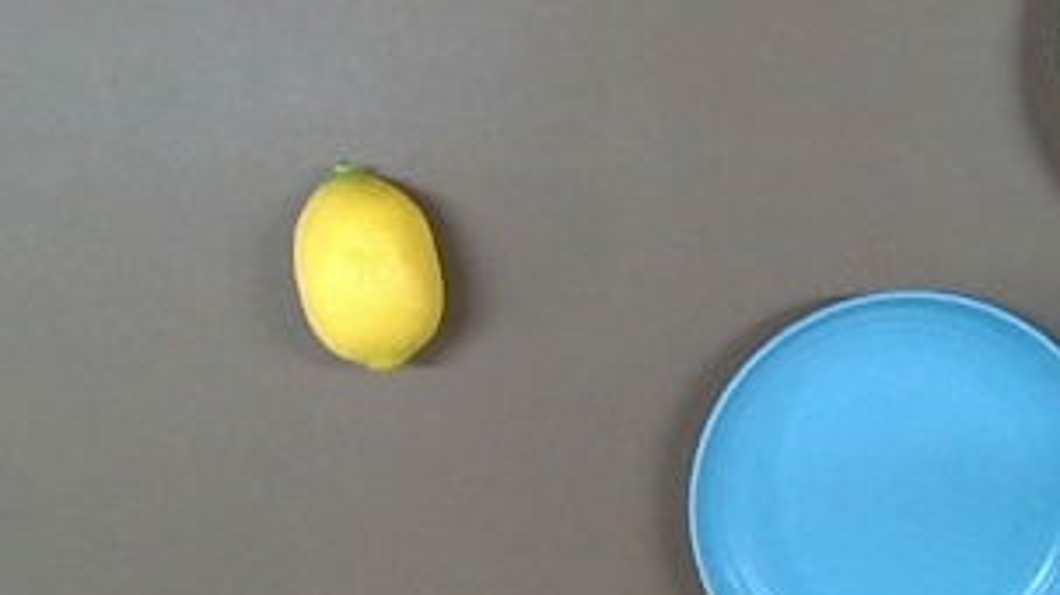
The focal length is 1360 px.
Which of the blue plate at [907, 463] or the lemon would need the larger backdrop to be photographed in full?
the blue plate
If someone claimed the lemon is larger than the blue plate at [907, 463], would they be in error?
yes
